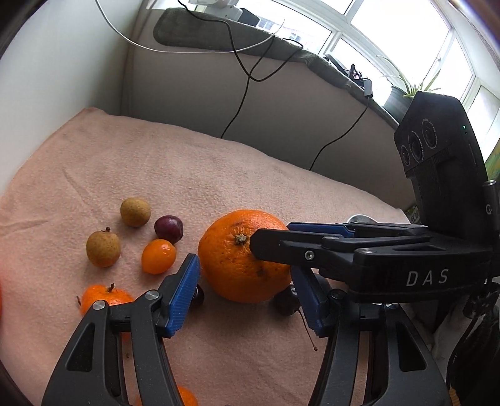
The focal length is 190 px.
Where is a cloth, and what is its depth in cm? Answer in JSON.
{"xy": [237, 354], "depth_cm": 10.9}
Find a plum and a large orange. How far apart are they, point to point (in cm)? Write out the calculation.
Plum: pixel (169, 227), depth ≈ 14.1 cm
Large orange: pixel (242, 278), depth ≈ 11.2 cm
Gap across the image ≈ 6.4 cm
Depth gap = 14.1 - 11.2 = 2.9 cm
Distance = √(gap across the image² + depth gap²) = √(6.4² + 2.9²) = 7.0 cm
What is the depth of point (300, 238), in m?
0.10
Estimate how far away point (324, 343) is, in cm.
13.5
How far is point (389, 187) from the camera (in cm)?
57.4
